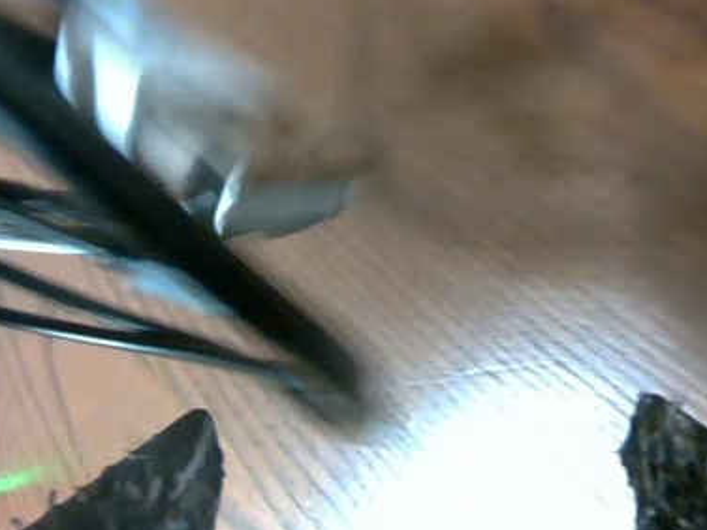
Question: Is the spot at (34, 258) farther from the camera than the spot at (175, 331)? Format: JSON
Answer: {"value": true}

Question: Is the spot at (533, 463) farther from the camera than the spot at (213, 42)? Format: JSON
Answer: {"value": false}

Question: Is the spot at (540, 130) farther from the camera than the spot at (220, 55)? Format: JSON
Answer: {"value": false}

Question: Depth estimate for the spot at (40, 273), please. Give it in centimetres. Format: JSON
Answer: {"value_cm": 33.1}

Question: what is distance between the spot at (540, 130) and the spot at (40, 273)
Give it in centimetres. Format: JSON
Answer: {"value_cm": 27.5}

